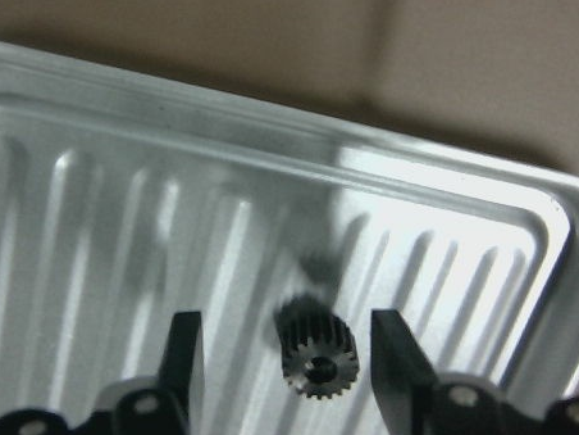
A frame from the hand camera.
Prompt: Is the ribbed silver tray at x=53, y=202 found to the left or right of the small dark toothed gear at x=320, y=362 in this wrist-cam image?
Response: Left

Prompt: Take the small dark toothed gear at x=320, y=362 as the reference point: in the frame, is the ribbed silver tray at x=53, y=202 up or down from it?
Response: Up

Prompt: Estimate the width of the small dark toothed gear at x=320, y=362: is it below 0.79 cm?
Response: No

